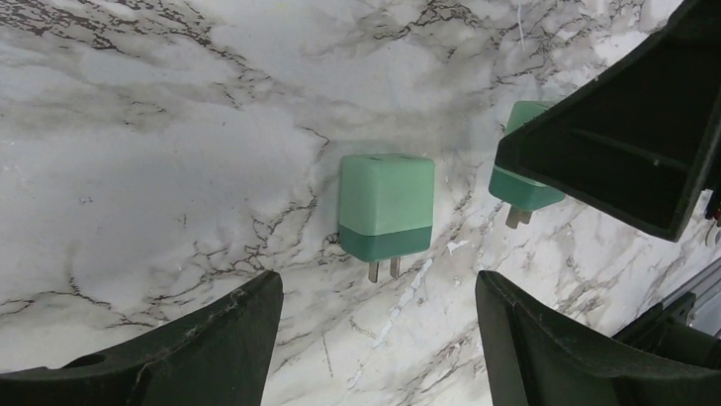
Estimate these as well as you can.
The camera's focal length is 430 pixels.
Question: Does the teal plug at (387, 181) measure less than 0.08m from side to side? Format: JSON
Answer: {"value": true}

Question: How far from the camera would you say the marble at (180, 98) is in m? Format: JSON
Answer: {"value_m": 0.152}

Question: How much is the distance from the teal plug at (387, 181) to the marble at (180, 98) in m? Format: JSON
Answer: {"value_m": 0.085}

